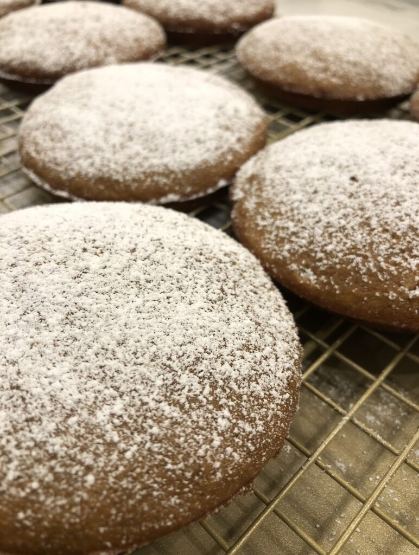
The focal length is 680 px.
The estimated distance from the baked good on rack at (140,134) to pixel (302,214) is 6.0 cm.
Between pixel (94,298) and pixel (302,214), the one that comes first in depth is pixel (94,298).
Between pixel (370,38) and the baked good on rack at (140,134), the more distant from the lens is pixel (370,38).
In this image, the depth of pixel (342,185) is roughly 19.1 cm.
